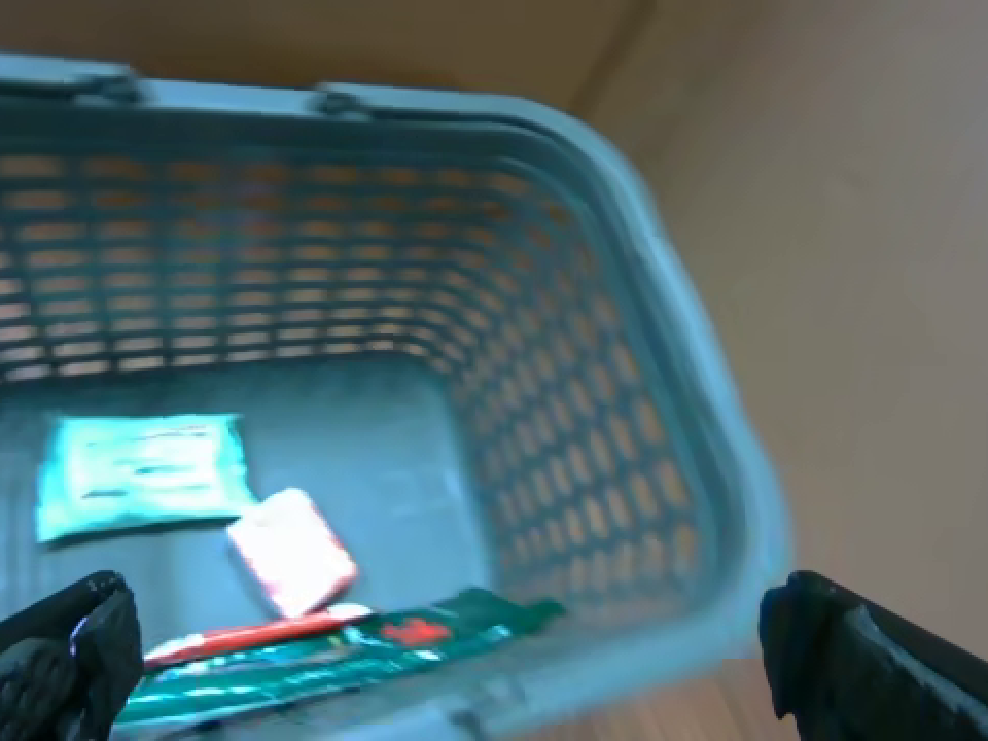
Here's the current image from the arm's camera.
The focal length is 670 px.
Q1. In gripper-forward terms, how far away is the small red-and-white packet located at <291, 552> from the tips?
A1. 10.8 inches

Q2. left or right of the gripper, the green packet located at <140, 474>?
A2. left

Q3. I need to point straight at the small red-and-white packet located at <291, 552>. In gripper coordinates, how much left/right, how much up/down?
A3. left 4.5 inches, down 9.1 inches

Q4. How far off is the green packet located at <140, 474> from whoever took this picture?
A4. 16.9 inches

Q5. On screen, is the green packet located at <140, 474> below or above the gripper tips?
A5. above

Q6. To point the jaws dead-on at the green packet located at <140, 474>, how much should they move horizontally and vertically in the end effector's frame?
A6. left 8.2 inches, down 7.0 inches

